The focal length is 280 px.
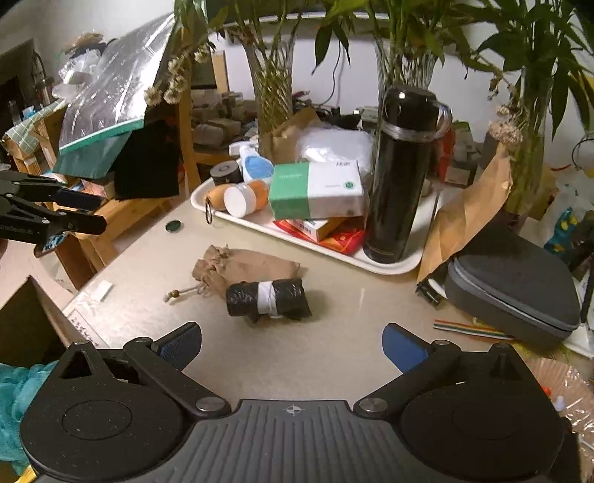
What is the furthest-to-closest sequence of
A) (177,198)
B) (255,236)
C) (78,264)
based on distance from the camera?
(78,264), (177,198), (255,236)

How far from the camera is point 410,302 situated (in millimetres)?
345

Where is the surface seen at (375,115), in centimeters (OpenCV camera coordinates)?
(25.7, -45.0, 76.9)

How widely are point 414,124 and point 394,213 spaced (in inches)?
4.73

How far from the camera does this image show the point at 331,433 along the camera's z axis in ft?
0.159

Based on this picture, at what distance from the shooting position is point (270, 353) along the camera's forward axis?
0.310 meters

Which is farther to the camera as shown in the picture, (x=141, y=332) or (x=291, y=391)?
(x=141, y=332)

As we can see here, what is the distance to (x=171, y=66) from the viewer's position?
1.037 ft

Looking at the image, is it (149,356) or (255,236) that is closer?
(149,356)

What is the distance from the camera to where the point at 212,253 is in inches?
15.23

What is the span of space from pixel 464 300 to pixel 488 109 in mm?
738

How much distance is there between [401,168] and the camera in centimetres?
28.8

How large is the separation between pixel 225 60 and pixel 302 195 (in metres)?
1.109

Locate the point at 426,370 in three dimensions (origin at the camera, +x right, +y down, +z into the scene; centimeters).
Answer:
(3.8, 3.2, 6.9)

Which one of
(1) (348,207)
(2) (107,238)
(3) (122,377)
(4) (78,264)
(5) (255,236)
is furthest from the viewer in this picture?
(4) (78,264)

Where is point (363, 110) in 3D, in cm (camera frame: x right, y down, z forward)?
(22.4, -47.6, 79.1)

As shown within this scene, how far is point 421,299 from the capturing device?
34.8 centimetres

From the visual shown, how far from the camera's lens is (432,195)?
49.9 centimetres

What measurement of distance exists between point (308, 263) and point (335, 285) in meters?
0.054

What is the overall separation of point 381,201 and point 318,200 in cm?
8.7

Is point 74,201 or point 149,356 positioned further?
point 74,201

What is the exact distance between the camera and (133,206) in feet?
2.076

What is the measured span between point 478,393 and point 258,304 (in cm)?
27.7
